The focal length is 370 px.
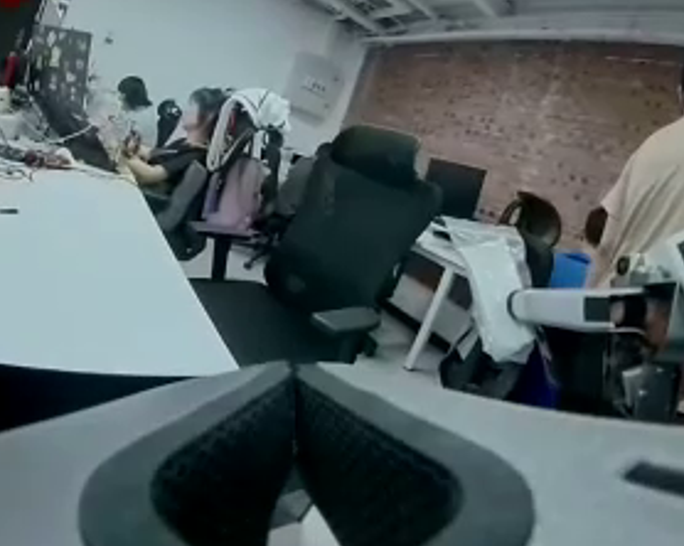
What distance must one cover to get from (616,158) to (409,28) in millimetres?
2484

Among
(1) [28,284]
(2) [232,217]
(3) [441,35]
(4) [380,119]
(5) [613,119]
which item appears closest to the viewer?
(1) [28,284]

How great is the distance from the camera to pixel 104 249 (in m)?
0.546

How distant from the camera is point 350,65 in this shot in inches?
154.74

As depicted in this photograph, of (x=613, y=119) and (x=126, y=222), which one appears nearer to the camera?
(x=126, y=222)

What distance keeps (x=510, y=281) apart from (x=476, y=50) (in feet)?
11.283

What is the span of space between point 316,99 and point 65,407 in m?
4.228

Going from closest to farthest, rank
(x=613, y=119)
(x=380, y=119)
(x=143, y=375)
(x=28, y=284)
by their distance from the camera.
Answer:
(x=143, y=375) < (x=28, y=284) < (x=613, y=119) < (x=380, y=119)

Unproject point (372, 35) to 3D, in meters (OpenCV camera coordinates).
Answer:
(0.416, -2.669, 3.668)

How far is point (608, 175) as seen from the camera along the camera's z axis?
7.110 feet

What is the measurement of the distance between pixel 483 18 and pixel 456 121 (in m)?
1.008

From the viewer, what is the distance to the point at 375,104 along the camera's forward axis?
3.772m

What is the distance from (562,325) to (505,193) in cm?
272.4

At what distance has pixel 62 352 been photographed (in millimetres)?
311

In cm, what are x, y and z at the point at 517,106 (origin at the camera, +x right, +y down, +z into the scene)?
(142.6, -124.6, 262.9)

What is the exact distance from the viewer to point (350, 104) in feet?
13.253

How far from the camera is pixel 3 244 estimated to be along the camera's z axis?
40.2 cm

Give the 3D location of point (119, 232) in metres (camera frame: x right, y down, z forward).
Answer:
(-0.428, -0.065, 0.638)

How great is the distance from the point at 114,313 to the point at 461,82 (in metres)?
3.420

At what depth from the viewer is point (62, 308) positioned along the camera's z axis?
1.200 feet

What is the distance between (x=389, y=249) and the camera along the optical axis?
1153mm

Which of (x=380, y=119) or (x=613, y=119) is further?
(x=380, y=119)

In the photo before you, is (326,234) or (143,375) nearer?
(143,375)
